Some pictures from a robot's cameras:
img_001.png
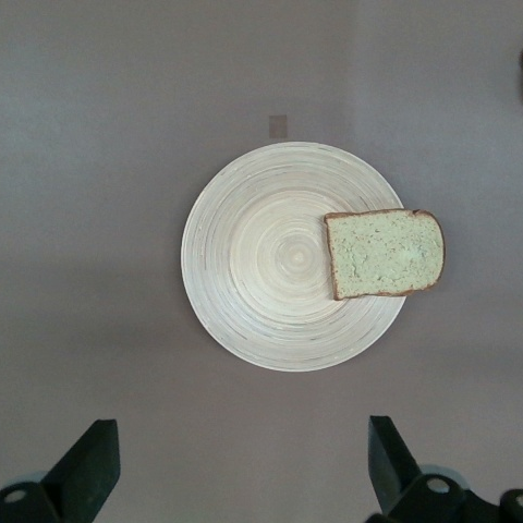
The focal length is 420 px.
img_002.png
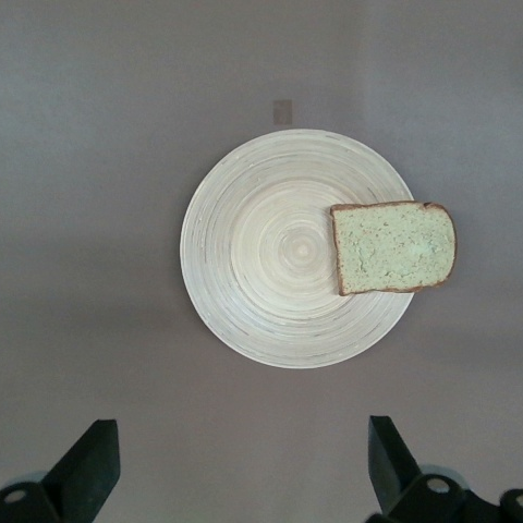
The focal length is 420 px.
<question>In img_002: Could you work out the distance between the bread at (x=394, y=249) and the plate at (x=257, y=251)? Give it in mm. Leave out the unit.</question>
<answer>171</answer>
